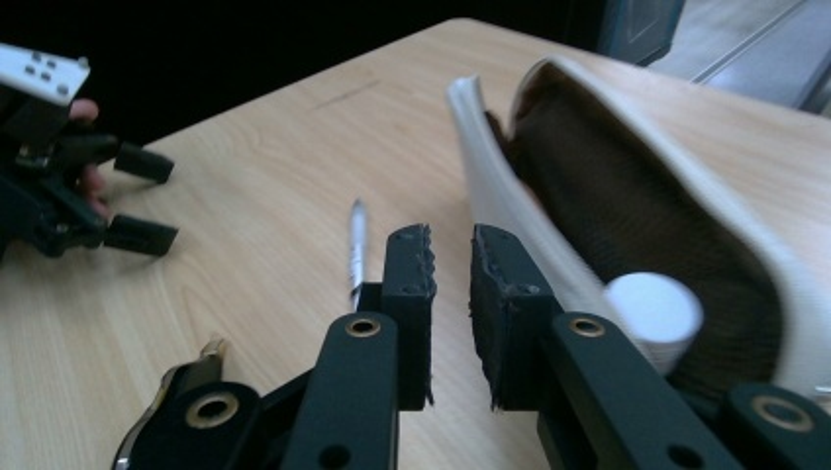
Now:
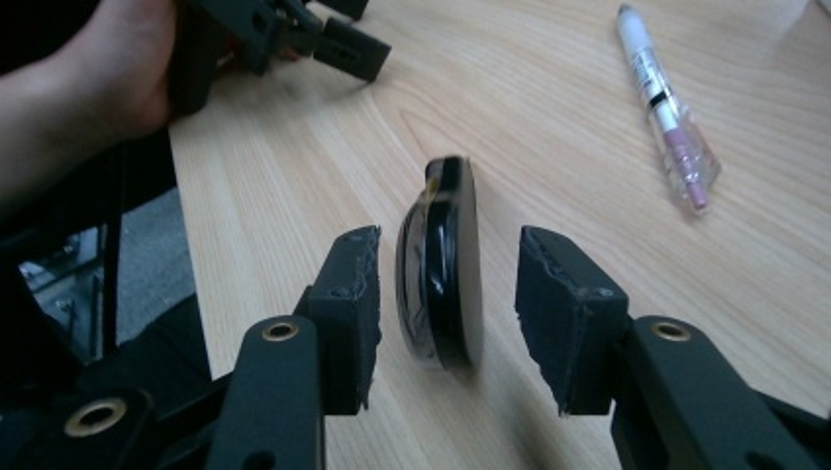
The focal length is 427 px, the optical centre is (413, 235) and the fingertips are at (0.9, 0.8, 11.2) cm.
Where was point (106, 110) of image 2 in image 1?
out of view
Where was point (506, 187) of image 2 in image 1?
[248, 365]
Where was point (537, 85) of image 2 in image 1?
[290, 266]
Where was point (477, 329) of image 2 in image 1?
out of view
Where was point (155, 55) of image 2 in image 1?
out of view
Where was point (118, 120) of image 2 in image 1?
out of view
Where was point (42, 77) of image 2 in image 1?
out of view
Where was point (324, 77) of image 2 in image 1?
[120, 252]
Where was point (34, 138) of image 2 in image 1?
out of view
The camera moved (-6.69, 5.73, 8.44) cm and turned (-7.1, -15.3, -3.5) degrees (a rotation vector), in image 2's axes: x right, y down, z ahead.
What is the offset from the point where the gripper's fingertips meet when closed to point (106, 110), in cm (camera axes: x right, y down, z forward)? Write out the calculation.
Match in image 1: out of view, so can't triangulate
Depth by eye ≈ 24.7 cm
Right of the camera ≈ -18.0 cm
Down from the camera ≈ -7.3 cm
Offset = (right, down, depth) − fingertips = (-18.0, -7.3, 24.7) − (0.9, 0.8, 11.2) = (-18.9, -8.1, 13.5) cm
Would the fingertips close on that exact spot? no
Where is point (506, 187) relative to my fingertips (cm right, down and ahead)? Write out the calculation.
Match in image 1: (248, 365)
Lens distortion: small
Without the rotation = (248, 365) rotated by (7.1, 15.3, 3.5) degrees = (367, 297)
Parallax in x = 367 − 506 = -139 px
Pixels from centre = 367 − 413 = -46 px
Depth = (focal length × move right − pixels from centre × move ahead) ÷ parallax = (427 × (-6.69) − (-46) × 8.44) ÷ (-139) = (-2856.63 − (-388.24)) ÷ (-139) = -2468.39 ÷ (-139) = 17.8 cm
Right of the camera = (x − centre x) × depth ÷ focal length = (506 − 413) × 17.8 ÷ 427 = 3.9 cm
Down from the camera = (y − centre y) × depth ÷ focal length = (187 − 235) × 17.8 ÷ 427 = -2.0 cm
Offset = (right, down, depth) − fingertips = (3.9, -2.0, 17.8) − (0.9, 0.8, 11.2) = (3.0, -2.8, 6.6) cm
Would the fingertips close on that exact spot? no
